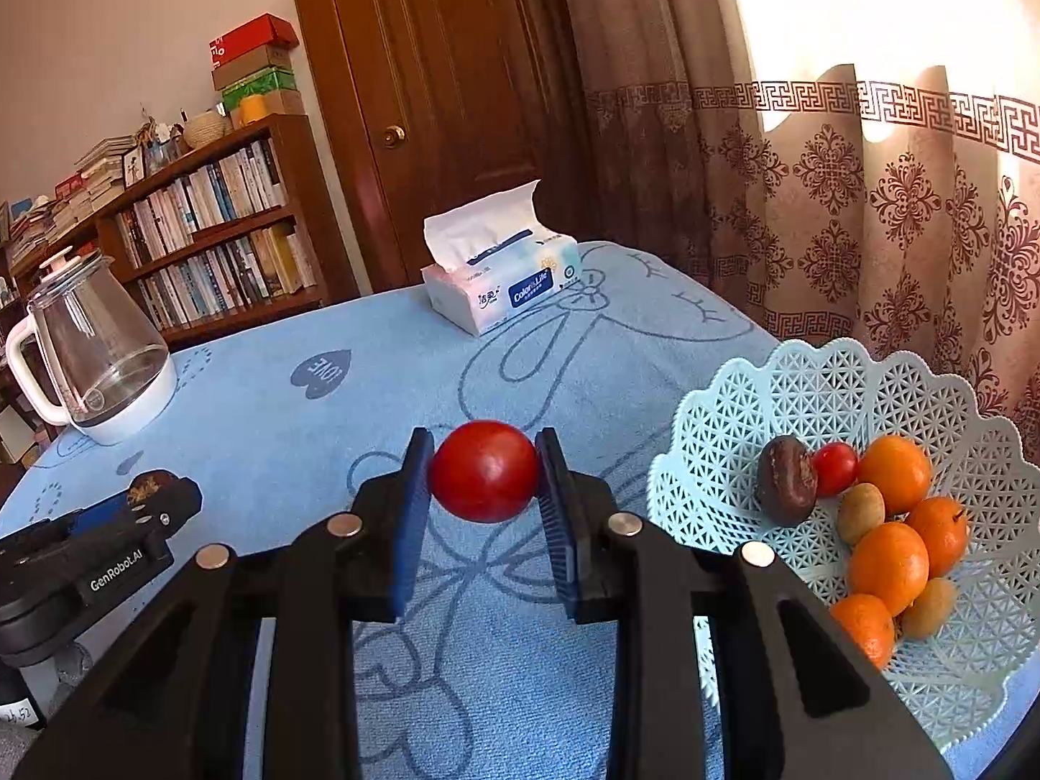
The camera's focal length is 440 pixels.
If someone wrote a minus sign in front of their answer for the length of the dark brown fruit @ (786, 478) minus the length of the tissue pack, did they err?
no

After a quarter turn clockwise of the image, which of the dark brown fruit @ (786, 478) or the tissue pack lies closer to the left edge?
the dark brown fruit

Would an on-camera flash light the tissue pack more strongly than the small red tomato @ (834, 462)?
no

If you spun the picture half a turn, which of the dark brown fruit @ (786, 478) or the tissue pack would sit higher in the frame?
the dark brown fruit

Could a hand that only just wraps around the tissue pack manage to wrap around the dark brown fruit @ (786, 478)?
yes

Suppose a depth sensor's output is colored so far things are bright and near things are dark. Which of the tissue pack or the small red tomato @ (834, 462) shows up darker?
the small red tomato

